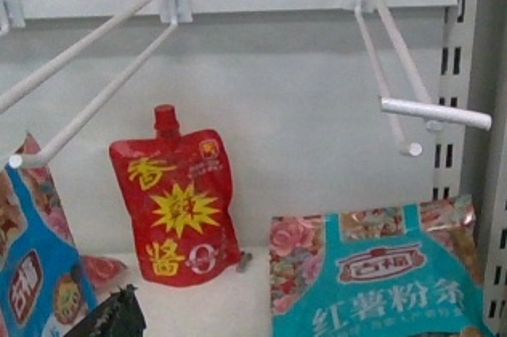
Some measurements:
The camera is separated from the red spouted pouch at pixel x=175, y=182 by fifty-six centimetres.
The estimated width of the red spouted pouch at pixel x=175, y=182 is nine centimetres.
